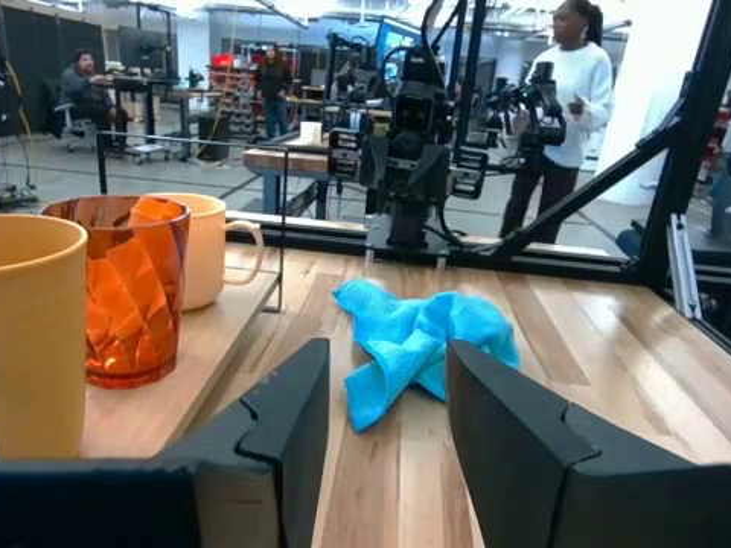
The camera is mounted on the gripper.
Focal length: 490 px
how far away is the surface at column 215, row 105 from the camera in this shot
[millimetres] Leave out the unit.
4586
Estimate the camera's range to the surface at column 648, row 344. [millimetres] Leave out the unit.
562
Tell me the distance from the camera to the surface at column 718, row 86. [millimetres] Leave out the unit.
648
